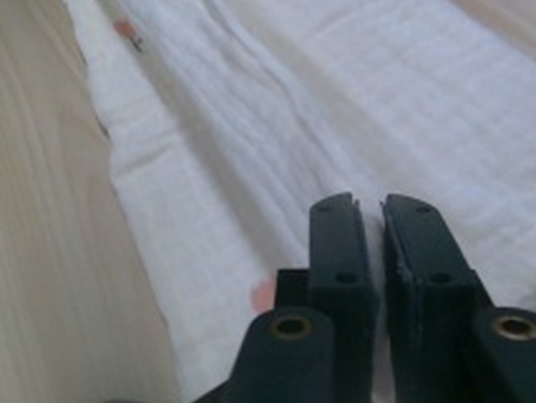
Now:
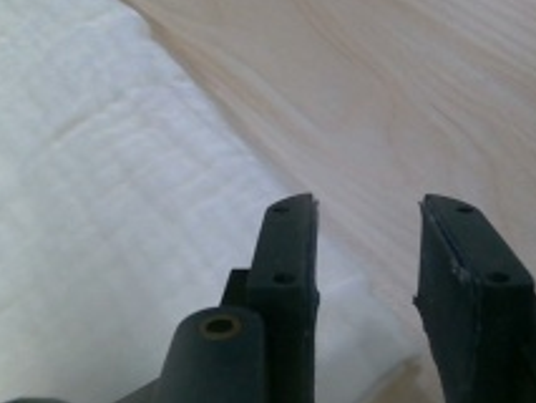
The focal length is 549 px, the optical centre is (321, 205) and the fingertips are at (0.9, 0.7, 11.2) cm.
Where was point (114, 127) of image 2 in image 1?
[376, 19]
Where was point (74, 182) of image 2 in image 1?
[345, 62]
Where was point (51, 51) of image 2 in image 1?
out of view
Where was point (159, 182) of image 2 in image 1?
[432, 59]
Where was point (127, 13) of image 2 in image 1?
out of view
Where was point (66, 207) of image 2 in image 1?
[342, 81]
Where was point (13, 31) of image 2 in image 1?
out of view
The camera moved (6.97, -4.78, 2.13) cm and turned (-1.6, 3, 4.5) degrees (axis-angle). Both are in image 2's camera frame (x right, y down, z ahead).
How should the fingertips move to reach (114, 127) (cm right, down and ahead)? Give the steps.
In image 1: (376, 19)
Lens distortion: small
Without the rotation = (376, 19) rotated by (1.6, -3, -4.5) degrees = (332, 0)
Shift in x = 332 - 114 = 218 px
Pixels from centre = 332 - 321 = 11 px
Depth = (focal length * move right - pixels from centre * move ahead) / shift = (549 * 6.97 - 11 * 2.13) / 218 = (3826.53 - 23.43) / 218 = 3803.1 / 218 = 17.4 cm
Right of the camera = (x - centre x) * depth / focal length = (114 - 321) * 17.4 / 549 = -6.6 cm
Down from the camera = (y - centre y) * depth / focal length = (127 - 205) * 17.4 / 549 = -2.5 cm
From the fingertips = (right, down, depth) - fingertips = (-6.6, -2.5, 17.4) - (0.9, 0.7, 11.2) = (-7.5, -3.2, 6.2) cm
Between the fingers? no
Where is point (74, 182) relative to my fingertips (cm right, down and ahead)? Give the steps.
In image 1: (345, 62)
Lens distortion: small
Without the rotation = (345, 62) rotated by (1.6, -3, -4.5) degrees = (304, 45)
Shift in x = 304 - 74 = 230 px
Pixels from centre = 304 - 321 = -17 px
Depth = (focal length * move right - pixels from centre * move ahead) / shift = (549 * 6.97 - (-17) * 2.13) / 230 = (3826.53 - (-36.21)) / 230 = 3862.74 / 230 = 16.8 cm
Right of the camera = (x - centre x) * depth / focal length = (74 - 321) * 16.8 / 549 = -7.6 cm
Down from the camera = (y - centre y) * depth / focal length = (182 - 205) * 16.8 / 549 = -0.7 cm
From the fingertips = (right, down, depth) - fingertips = (-7.6, -0.7, 16.8) - (0.9, 0.7, 11.2) = (-8.5, -1.4, 5.6) cm
Between the fingers? no
